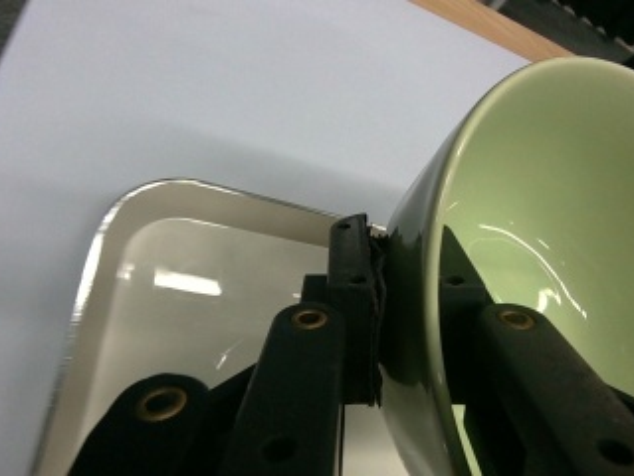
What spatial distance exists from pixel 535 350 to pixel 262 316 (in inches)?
5.05

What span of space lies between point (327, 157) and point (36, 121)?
12.8cm

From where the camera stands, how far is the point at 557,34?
6.388 ft

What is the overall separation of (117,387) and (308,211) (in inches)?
3.72

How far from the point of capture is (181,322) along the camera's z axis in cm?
16.3

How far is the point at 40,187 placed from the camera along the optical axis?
0.166 meters

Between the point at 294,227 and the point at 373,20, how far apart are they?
0.192m

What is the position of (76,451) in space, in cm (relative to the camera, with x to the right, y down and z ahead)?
(-7.4, 6.6, 13.6)

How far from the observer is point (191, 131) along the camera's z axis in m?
0.202

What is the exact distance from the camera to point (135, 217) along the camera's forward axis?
0.543 feet

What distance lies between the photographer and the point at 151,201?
167 millimetres

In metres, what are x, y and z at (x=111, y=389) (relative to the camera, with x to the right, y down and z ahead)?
(-0.067, 0.050, 0.146)

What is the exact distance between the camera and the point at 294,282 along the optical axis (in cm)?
18.9

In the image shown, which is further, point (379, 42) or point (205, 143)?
point (379, 42)

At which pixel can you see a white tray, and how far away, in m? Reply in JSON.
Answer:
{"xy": [113, 298], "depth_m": 0.157}

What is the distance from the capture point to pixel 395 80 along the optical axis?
28.2 cm

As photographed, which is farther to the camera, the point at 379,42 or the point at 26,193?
the point at 379,42

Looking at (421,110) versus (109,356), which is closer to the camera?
(109,356)
